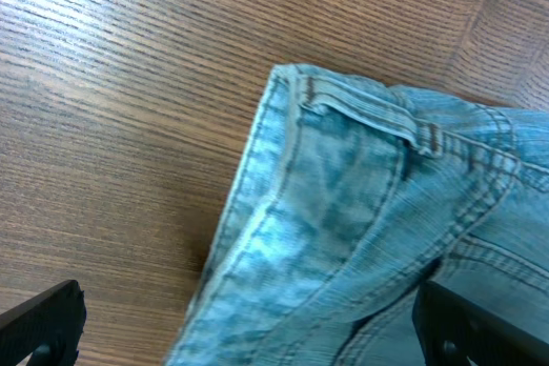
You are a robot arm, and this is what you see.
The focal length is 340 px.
Straight-line range from the fingertips to the denim garment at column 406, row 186: 7.5 centimetres.
